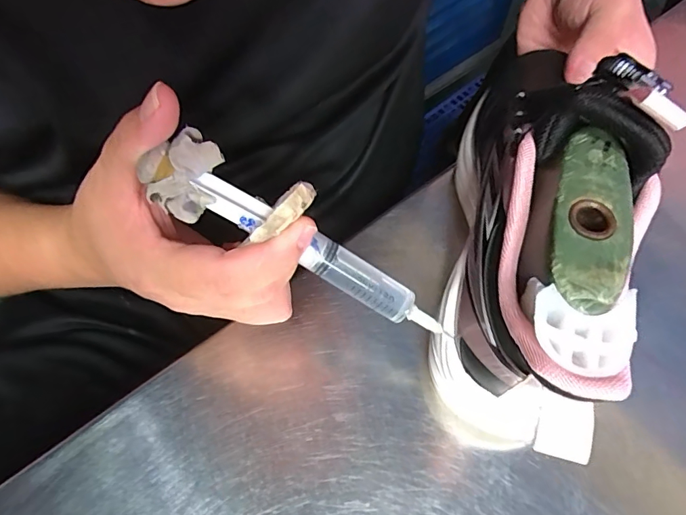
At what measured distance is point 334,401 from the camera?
24.3 cm

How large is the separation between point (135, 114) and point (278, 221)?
70mm

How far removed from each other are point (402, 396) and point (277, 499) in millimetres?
82

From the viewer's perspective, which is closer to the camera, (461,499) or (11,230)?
(461,499)

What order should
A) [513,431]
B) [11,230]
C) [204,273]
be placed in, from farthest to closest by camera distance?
[11,230]
[513,431]
[204,273]

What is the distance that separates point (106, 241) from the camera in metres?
0.199

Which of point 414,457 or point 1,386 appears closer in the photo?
point 414,457

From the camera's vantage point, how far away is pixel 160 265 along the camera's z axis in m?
0.186

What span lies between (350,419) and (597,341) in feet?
0.430

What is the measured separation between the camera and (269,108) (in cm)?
25.5

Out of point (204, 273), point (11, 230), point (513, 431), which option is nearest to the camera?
point (204, 273)

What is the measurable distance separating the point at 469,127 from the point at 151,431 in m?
0.267

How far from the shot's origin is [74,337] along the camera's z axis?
1.083 ft

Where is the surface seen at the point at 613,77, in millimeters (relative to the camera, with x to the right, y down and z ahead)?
(101, -67, 176)

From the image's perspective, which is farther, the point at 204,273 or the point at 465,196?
the point at 465,196

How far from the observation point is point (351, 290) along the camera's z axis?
20.1 cm

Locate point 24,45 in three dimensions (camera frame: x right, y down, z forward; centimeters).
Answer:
(-14.5, -9.6, 19.4)

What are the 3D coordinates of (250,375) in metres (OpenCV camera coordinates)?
(-0.053, 0.067, 0.253)

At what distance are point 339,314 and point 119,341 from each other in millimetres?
198

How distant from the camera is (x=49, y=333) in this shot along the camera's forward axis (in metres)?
0.324

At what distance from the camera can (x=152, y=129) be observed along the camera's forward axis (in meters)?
0.171

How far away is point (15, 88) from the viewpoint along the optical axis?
0.660 ft

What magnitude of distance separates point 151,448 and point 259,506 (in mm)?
65
